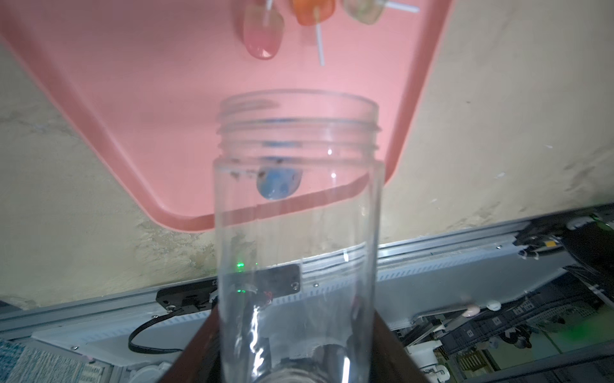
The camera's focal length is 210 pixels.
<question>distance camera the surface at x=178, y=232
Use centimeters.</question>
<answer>Measured from the camera, the surface at x=178, y=232 is 22.1cm away.</answer>
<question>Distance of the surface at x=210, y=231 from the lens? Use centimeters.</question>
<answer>Looking through the camera, the surface at x=210, y=231 is about 22.6cm away.</answer>
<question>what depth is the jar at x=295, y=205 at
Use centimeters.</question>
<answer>In camera coordinates, the jar at x=295, y=205 has a depth of 6.1cm.</answer>
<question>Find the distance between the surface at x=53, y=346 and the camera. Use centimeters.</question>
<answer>From the lens, the surface at x=53, y=346 is about 34.0cm away.</answer>
